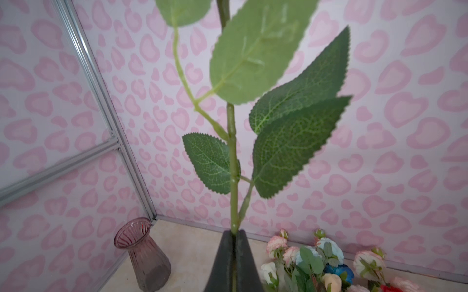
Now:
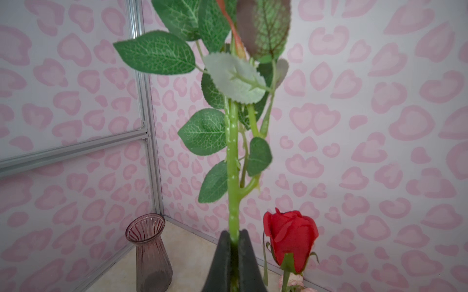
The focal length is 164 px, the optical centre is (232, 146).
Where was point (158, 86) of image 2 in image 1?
[116, 93]
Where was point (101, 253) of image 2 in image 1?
[102, 264]
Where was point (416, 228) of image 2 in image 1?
[370, 177]
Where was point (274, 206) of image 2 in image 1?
hidden
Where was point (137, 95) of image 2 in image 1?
[98, 106]
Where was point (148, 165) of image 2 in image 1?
[128, 173]
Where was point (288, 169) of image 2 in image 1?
hidden
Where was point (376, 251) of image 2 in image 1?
[342, 204]
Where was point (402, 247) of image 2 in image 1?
[361, 196]
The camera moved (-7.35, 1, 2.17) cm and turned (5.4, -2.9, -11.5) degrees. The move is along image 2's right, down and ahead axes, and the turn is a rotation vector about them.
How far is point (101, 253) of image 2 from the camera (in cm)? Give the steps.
Match in image 1: (102, 264)
Lens distortion: small, but non-square pixels can throw off triangulation
Depth by eye ≈ 60.7 cm
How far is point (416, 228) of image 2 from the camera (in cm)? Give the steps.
Match in image 1: (370, 177)
Lens distortion: small, but non-square pixels can throw off triangulation
Depth by eye ≈ 39.6 cm
